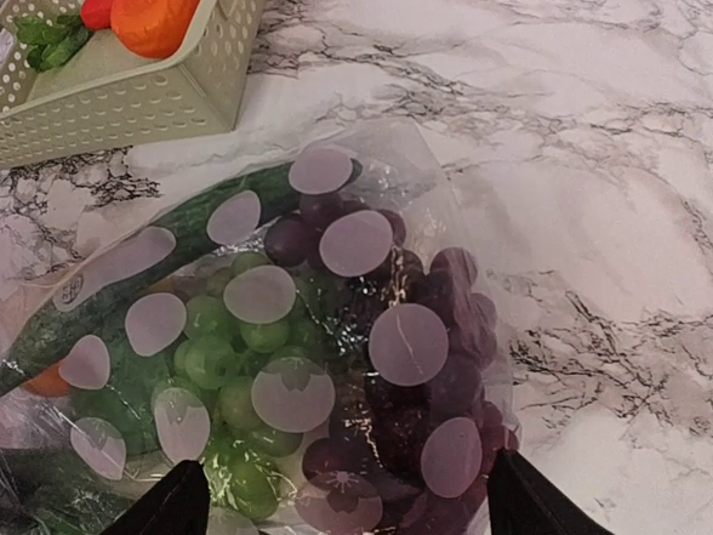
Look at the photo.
How far does pixel (178, 146) lie from the point of view of this shot?
A. 4 inches
B. 6 inches
C. 10 inches
Answer: C. 10 inches
Is pixel (513, 39) less than 18 inches away from where the picture was taken?
A. Yes
B. No
Answer: A. Yes
Is the camera more than 10 inches away from pixel (166, 334)?
A. No
B. Yes
Answer: A. No
